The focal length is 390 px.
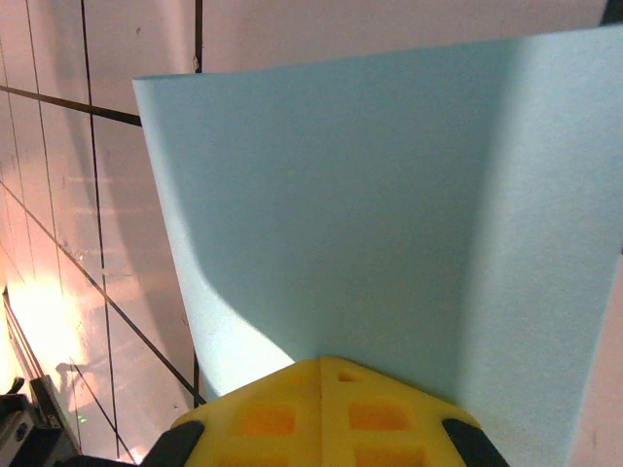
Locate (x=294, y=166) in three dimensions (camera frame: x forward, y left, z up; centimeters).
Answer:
(8.5, 0.4, 1.6)

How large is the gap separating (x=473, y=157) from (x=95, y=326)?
0.827 ft

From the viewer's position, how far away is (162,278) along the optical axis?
0.157 metres

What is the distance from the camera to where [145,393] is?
19.5cm

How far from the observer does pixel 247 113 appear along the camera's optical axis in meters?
0.091

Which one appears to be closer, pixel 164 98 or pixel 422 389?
pixel 422 389

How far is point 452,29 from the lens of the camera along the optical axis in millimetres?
61

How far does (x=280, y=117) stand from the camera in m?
0.085

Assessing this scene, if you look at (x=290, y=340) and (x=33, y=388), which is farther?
(x=33, y=388)

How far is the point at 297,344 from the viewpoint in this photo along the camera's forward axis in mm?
100

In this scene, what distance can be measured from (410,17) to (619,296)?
0.177ft

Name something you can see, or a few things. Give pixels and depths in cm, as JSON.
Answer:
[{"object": "paper", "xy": [370, 195], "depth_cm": 7.5}]

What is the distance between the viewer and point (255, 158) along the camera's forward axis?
9.3 centimetres

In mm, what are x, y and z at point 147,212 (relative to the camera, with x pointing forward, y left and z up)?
(156, 67, 10)

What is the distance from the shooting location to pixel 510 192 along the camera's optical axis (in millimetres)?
58

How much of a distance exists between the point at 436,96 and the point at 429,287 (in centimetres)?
3.3

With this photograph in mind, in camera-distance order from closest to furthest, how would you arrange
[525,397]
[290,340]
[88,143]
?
[525,397], [290,340], [88,143]

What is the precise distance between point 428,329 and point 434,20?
2.14 inches
